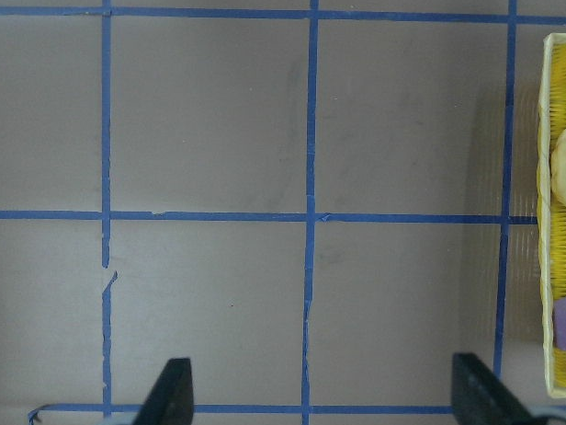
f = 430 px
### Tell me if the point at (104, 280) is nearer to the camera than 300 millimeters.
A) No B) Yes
A

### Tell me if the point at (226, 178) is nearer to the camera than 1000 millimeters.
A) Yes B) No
A

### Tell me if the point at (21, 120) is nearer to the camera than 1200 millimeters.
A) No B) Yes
B

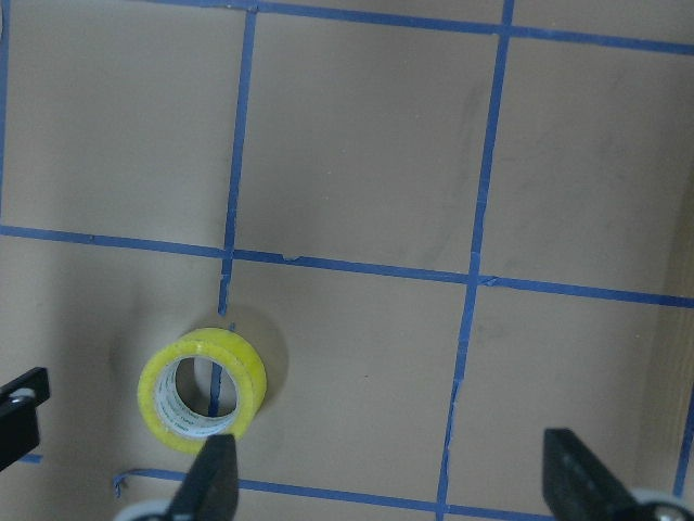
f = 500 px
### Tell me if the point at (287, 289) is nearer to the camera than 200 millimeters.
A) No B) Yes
A

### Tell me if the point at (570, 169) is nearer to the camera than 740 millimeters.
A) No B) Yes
B

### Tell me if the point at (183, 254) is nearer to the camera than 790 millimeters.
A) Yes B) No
A

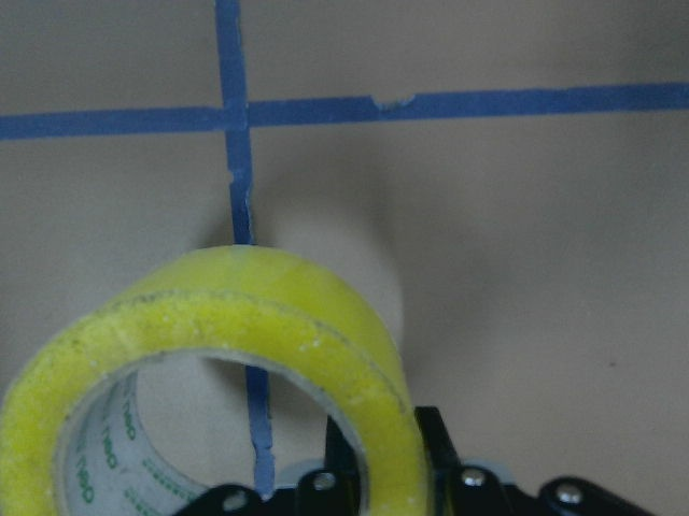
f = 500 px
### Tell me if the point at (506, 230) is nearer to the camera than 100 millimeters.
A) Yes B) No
B

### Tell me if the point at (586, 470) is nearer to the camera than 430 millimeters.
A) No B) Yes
B

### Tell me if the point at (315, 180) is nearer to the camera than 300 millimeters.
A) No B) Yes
B

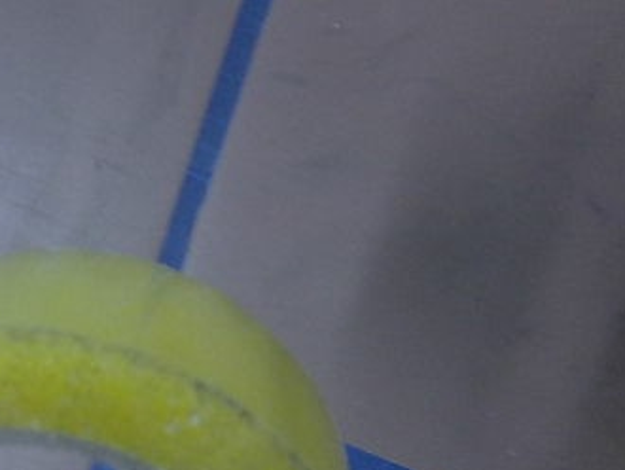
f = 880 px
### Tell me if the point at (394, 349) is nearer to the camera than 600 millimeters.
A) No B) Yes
B

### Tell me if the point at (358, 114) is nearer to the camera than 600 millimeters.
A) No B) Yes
B

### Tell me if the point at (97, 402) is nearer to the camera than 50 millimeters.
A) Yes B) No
B

